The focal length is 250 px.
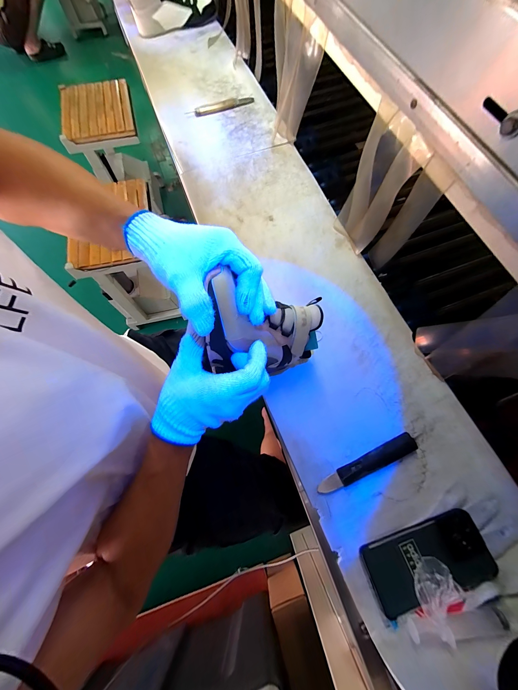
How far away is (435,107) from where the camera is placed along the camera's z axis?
31.1cm

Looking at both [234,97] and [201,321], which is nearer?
[201,321]

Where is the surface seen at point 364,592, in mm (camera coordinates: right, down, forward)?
(144, 338, 344)

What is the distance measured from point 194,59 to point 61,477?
45.07 inches

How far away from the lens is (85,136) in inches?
39.86

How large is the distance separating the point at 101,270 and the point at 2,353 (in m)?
0.779

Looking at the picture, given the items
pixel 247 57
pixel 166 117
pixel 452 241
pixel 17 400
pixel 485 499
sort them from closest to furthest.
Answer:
pixel 17 400
pixel 485 499
pixel 452 241
pixel 166 117
pixel 247 57

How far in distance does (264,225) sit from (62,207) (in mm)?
373

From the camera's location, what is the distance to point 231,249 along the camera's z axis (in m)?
0.267

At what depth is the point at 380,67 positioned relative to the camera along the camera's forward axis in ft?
1.173

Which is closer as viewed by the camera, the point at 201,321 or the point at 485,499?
the point at 201,321

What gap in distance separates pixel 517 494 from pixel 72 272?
1185 millimetres

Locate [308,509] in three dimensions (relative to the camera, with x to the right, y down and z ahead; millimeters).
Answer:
(75, 251, 387)

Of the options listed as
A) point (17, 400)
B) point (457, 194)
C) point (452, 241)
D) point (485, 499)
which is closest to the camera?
point (17, 400)

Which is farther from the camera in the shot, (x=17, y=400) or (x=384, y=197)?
(x=384, y=197)

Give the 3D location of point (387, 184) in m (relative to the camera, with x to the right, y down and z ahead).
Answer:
(0.211, -0.265, 0.417)

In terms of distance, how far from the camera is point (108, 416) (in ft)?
0.834

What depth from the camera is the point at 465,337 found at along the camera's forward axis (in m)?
0.374

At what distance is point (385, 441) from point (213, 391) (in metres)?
0.299

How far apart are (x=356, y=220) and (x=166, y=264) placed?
42.3 cm

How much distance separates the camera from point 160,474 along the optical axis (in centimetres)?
31.8

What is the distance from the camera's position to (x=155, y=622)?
2.462 feet

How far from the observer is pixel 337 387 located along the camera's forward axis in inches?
17.57
